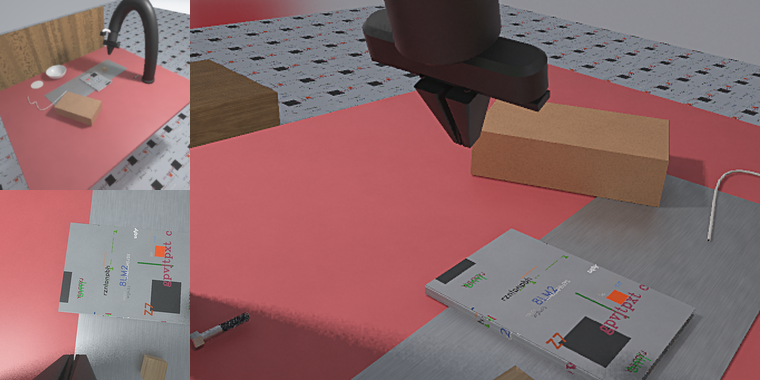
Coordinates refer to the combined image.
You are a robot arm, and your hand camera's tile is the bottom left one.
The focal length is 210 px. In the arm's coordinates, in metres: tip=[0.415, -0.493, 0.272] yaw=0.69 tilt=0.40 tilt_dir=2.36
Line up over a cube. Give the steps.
Cube: at (153, 368)
Where the gripper would land: (98, 337)
Error right in the picture ~ 0.076 m
Error up in the picture ~ -0.038 m
Picture right, in the arm's axes = (cos(yaw), sin(yaw)) = (cos(0.69), sin(0.69)) = (0.771, 0.637)
Picture up, in the arm's axes = (-sin(yaw), cos(yaw)) = (-0.637, 0.771)
Move = error right * picture right + error up * picture up = 0.076 * (0.771, 0.637) + (-0.038) * (-0.637, 0.771) = (0.083, 0.019) m
New position = tip + move = (0.415, -0.493) + (0.083, 0.019) = (0.498, -0.474) m
Length of the move = sqrt(0.083**2 + 0.019**2) = 0.085 m
Lined up before moving (within 0.02 m)? 0.085 >= 0.02, so no
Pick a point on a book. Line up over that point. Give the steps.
Book: at (132, 274)
Where the gripper would land: (98, 337)
Error right in the picture ~ 0.050 m
Error up in the picture ~ 0.094 m
Picture right, in the arm's axes = (cos(yaw), sin(yaw)) = (cos(0.69), sin(0.69)) = (0.771, 0.637)
Picture up, in the arm's axes = (-sin(yaw), cos(yaw)) = (-0.637, 0.771)
Move = error right * picture right + error up * picture up = 0.050 * (0.771, 0.637) + 0.094 * (-0.637, 0.771) = (-0.021, 0.104) m
New position = tip + move = (0.415, -0.493) + (-0.021, 0.104) = (0.394, -0.389) m
Length of the move = sqrt((-0.021)**2 + 0.104**2) = 0.106 m
Lined up before moving (within 0.02 m)? 0.106 >= 0.02, so no
